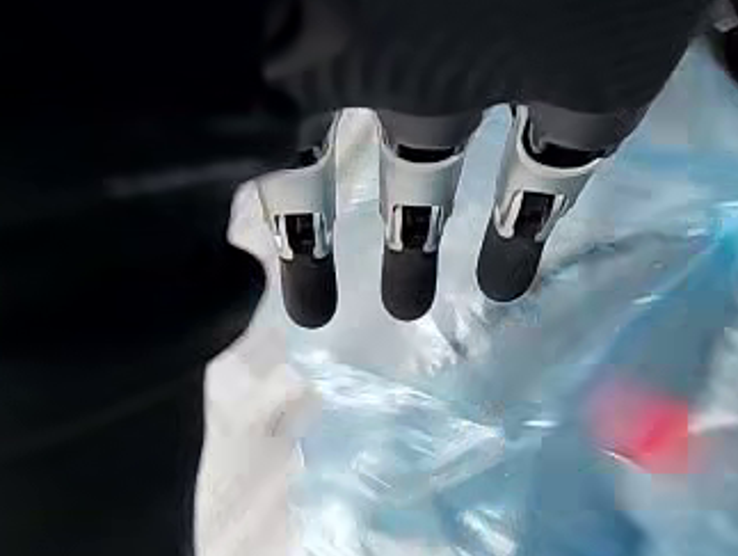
distance camera the surface at x=190, y=234
Tell me briefly. Answer: 0.06 metres from the camera.
From where the camera stands, is the surface at x=58, y=202 or the surface at x=321, y=220 closer? Answer in a sentence. Answer: The surface at x=58, y=202 is closer.
Let me know the depth of the surface at x=350, y=78. Tell me briefly. Answer: About 0.07 metres from the camera.
